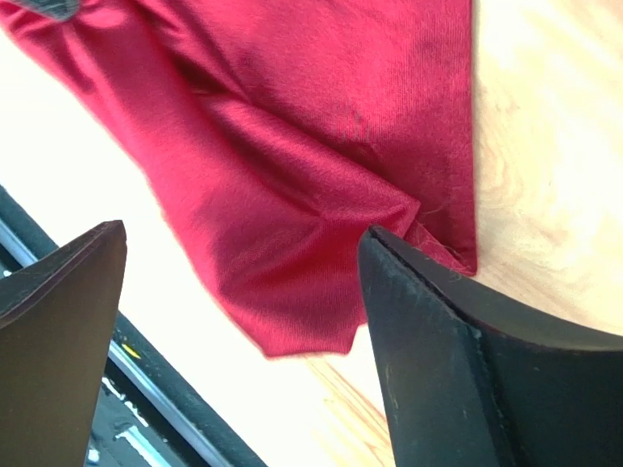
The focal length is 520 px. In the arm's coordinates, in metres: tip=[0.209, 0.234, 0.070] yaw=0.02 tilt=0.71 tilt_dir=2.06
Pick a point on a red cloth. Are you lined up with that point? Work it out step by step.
Red cloth: pixel (259, 51)
Where the gripper would land if lowered straight down: (295, 183)
Offset right in the picture ≈ -0.016 m
Offset up in the picture ≈ 0.049 m
Picture right, in the arm's axes = (cos(yaw), sin(yaw)) = (cos(0.02), sin(0.02)) = (1.000, 0.020)
Picture up, in the arm's axes = (-sin(yaw), cos(yaw)) = (-0.020, 1.000)
Move = offset right · picture right + offset up · picture up = -0.016 · (1.000, 0.020) + 0.049 · (-0.020, 1.000) = (-0.017, 0.049) m
New position = tip + move = (0.209, 0.234) + (-0.017, 0.049) = (0.192, 0.283) m
Length of the move = √((-0.017)² + 0.049²) = 0.052 m
Lined up (within 0.02 m)? 0.052 ≥ 0.02, so no
